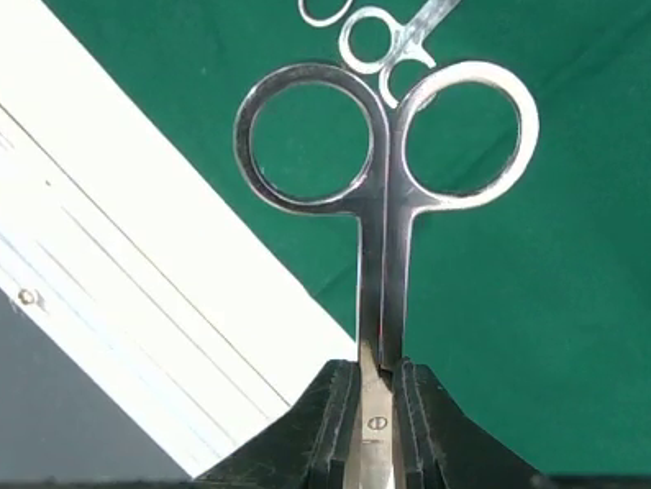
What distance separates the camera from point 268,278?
0.353m

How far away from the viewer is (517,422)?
0.336m

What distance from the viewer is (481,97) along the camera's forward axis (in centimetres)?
29.6

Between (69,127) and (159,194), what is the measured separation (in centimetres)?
6.0

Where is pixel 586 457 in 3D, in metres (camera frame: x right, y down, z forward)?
(0.140, 0.114, 0.330)

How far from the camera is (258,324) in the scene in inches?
14.30

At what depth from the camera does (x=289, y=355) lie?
363mm

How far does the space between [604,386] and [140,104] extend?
280mm

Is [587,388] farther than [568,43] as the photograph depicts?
Yes

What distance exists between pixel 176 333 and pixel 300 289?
0.276 ft

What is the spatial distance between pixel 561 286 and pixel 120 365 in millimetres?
262

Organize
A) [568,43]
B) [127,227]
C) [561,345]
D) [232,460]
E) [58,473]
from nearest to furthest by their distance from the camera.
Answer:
[232,460] < [568,43] < [561,345] < [127,227] < [58,473]

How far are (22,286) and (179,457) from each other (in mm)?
141

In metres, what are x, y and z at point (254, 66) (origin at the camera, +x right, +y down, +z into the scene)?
(-0.034, -0.086, 0.323)

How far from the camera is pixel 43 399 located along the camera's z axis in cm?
42.4

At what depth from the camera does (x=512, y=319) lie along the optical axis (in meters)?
0.320

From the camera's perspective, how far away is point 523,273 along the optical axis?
31.2cm

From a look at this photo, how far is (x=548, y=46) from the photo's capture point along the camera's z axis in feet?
0.926

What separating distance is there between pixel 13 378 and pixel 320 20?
299mm

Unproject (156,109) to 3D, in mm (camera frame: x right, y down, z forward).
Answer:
(-86, -69, 344)

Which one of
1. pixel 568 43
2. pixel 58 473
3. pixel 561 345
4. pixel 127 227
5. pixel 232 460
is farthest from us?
pixel 58 473

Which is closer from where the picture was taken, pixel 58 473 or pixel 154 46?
pixel 154 46

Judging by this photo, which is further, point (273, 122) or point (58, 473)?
point (58, 473)
